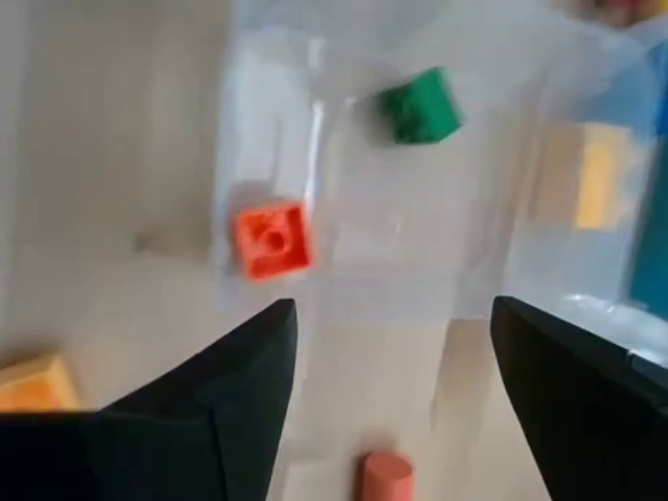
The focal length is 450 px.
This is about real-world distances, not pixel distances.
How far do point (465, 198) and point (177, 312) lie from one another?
0.585ft

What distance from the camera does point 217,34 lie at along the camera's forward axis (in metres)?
0.206

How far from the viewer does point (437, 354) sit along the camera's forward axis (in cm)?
29.0

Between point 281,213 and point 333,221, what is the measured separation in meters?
0.045

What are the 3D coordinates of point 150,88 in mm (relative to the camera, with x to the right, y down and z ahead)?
(-80, -71, 200)

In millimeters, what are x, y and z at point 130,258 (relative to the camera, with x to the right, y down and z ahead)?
(-93, 3, 209)

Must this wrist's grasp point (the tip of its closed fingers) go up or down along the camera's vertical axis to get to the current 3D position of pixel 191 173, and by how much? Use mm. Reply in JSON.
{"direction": "up", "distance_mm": 55}

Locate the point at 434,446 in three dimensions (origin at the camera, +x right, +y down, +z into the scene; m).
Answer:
(0.069, 0.133, 0.303)

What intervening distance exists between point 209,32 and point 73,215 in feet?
0.330

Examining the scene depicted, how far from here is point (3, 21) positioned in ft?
0.579

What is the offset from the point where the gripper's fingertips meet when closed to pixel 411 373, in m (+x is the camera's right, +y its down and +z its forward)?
(0.035, 0.060, 0.176)

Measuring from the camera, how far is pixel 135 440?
4.1cm

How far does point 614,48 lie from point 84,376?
0.287 metres

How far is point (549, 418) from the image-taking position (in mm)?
80

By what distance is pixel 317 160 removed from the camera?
23.6cm

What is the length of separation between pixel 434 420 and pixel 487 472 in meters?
0.075

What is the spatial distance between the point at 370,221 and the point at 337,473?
15.6cm

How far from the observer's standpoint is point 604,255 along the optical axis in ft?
1.104

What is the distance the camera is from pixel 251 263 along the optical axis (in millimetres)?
206

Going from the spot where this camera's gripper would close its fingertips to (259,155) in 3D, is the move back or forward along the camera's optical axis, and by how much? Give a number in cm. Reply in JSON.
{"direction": "forward", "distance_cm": 11.5}

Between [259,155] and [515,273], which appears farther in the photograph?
[515,273]

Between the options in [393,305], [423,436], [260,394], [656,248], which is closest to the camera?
[260,394]

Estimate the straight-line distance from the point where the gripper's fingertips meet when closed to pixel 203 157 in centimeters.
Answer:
14.3

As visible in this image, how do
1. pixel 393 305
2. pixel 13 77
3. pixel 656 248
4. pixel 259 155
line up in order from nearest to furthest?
pixel 13 77
pixel 259 155
pixel 393 305
pixel 656 248

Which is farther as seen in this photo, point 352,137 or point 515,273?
point 515,273

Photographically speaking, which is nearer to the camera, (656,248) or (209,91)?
(209,91)

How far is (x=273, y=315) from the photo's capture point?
0.312ft
